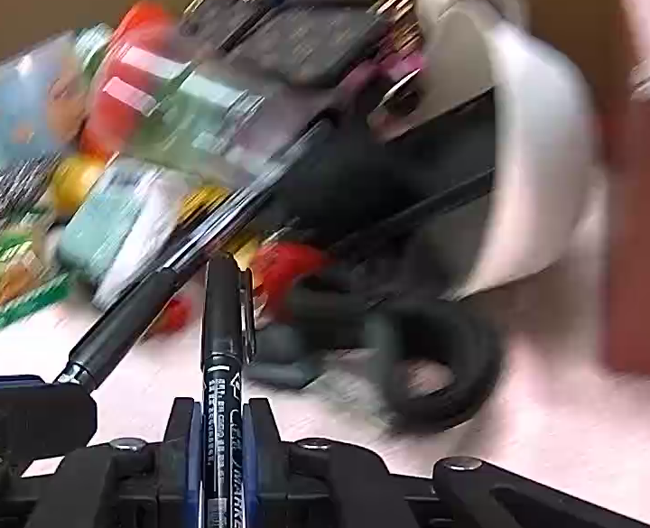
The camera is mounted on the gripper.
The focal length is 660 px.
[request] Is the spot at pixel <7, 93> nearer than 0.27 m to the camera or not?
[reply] no
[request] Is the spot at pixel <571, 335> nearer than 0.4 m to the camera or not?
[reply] yes
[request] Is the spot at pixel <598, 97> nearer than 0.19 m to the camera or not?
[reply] no
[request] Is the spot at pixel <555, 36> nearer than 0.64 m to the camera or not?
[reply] yes
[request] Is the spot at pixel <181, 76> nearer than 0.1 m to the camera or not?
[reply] no
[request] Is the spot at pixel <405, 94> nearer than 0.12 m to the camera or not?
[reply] no
